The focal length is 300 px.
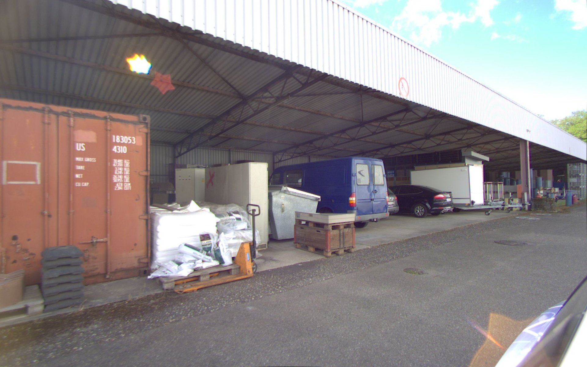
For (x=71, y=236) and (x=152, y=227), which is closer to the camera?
(x=71, y=236)

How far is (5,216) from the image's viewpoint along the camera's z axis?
13.1 feet

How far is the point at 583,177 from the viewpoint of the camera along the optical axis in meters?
29.7

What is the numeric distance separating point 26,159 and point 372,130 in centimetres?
1486

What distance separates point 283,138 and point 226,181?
12353 millimetres

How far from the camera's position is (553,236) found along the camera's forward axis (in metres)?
8.38

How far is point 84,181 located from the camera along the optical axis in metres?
4.57

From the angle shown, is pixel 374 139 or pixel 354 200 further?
pixel 374 139

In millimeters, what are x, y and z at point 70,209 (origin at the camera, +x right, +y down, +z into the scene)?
(-3206, 423, 4440)

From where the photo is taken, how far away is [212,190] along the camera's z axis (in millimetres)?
8605

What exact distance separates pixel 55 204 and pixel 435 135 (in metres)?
22.1

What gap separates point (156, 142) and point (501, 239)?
17150mm

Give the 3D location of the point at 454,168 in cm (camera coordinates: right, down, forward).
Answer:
(827, -58, 1521)

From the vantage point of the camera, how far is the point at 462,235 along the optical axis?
8655 mm

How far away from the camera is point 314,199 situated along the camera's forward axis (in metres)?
8.33

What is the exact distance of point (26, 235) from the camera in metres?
4.13

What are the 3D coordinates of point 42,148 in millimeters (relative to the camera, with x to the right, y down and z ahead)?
(-3458, -426, 4256)

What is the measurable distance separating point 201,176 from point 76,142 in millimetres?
5199

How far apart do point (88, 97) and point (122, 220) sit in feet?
28.3

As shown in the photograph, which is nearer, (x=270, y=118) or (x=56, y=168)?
(x=56, y=168)

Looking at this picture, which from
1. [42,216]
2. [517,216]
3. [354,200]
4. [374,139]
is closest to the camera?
[42,216]

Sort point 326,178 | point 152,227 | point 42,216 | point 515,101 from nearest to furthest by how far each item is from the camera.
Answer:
point 42,216
point 152,227
point 326,178
point 515,101

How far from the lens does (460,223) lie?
1119 cm
